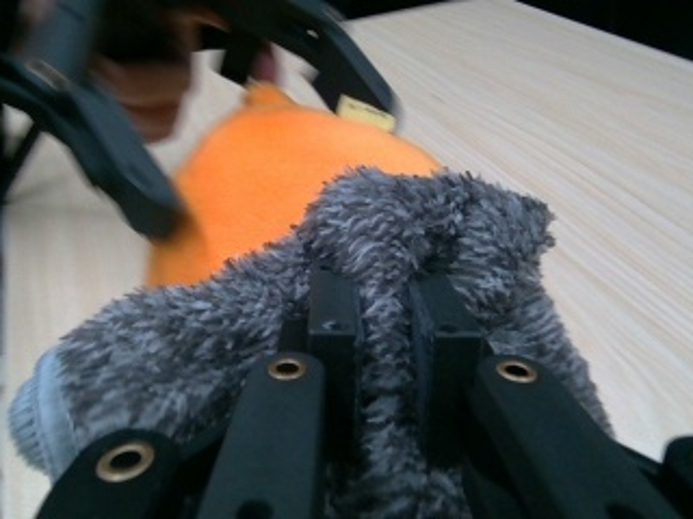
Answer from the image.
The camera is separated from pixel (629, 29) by 140.4 centimeters.
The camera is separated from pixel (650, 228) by 28.3 centimeters.
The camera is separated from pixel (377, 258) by 8.0 centimeters.
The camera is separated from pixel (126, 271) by 25.9 centimeters.
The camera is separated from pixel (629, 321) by 23.3 centimeters.
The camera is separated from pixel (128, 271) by 25.9 centimeters.
